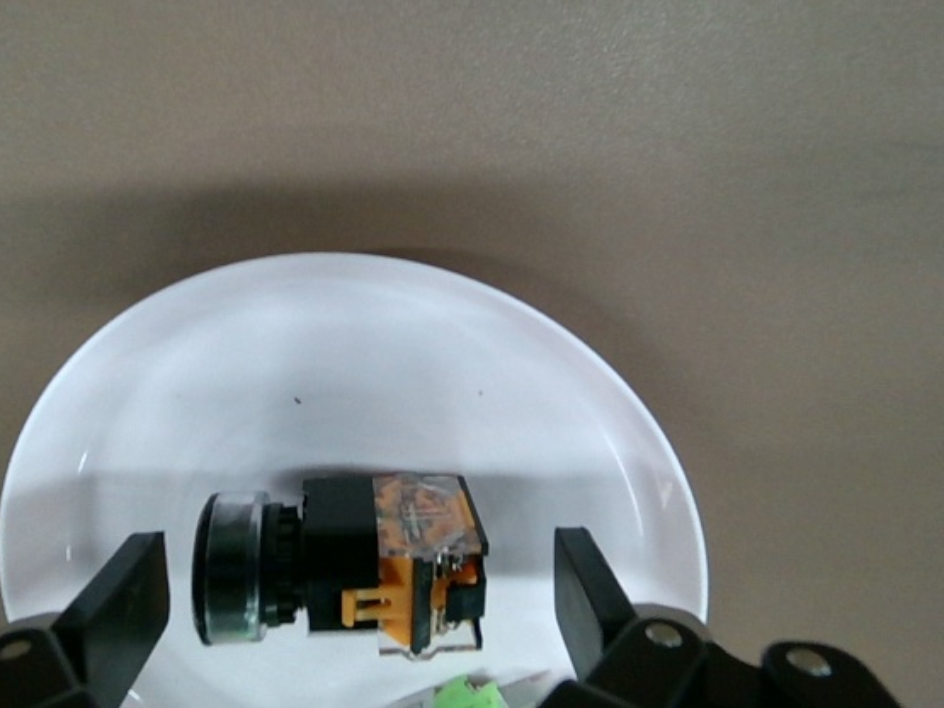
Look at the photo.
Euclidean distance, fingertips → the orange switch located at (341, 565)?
approx. 1.4 centimetres
